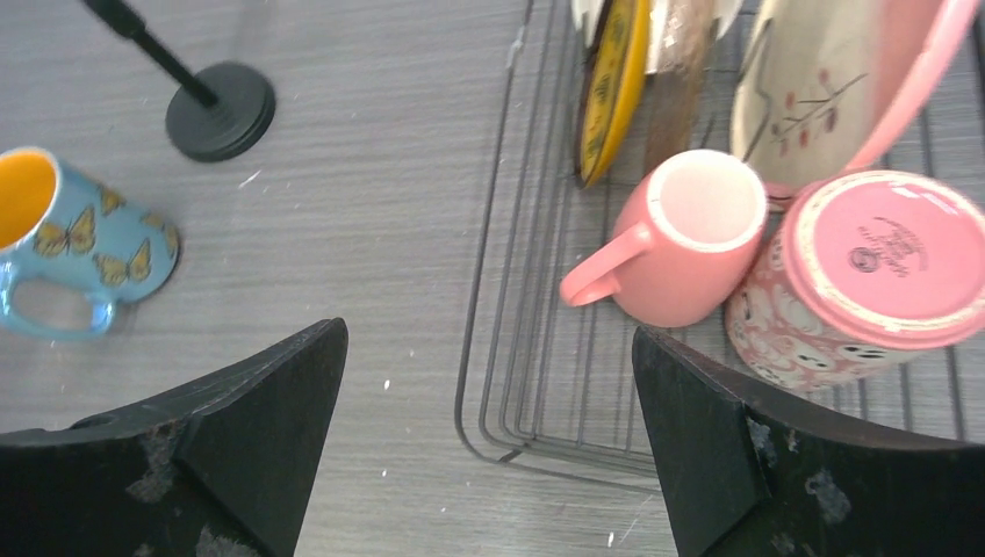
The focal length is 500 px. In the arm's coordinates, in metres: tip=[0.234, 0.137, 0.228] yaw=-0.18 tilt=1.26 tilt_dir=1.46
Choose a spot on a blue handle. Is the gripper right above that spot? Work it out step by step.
Blue handle: at (15, 322)
Spot straight below the gripper: (553, 415)
Offset right in the image ≈ -0.356 m
Offset up in the image ≈ 0.055 m
Image right, in the arm's axes = (cos(yaw), sin(yaw)) = (cos(-0.18), sin(-0.18)) = (0.984, -0.179)
Image up, in the arm's axes = (-sin(yaw), cos(yaw)) = (0.179, 0.984)
Move = offset right · image right + offset up · image up = -0.356 · (0.984, -0.179) + 0.055 · (0.179, 0.984) = (-0.340, 0.118) m
Goal = tip + move = (0.234, 0.137) + (-0.340, 0.118) = (-0.106, 0.255) m
Length of the move = √((-0.340)² + 0.118²) = 0.360 m
Lined up (within 0.02 m)? 0.360 ≥ 0.02, so no
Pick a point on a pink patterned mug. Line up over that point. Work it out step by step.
Pink patterned mug: at (860, 295)
Spot straight below the gripper: (553, 415)
Offset right in the image ≈ 0.143 m
Offset up in the image ≈ 0.032 m
Image right, in the arm's axes = (cos(yaw), sin(yaw)) = (cos(-0.18), sin(-0.18)) = (0.984, -0.179)
Image up, in the arm's axes = (-sin(yaw), cos(yaw)) = (0.179, 0.984)
Move = offset right · image right + offset up · image up = 0.143 · (0.984, -0.179) + 0.032 · (0.179, 0.984) = (0.146, 0.006) m
Goal = tip + move = (0.234, 0.137) + (0.146, 0.006) = (0.380, 0.143) m
Length of the move = √(0.146² + 0.006²) = 0.146 m
Already lined up (within 0.02 m)? 0.146 ≥ 0.02, so no
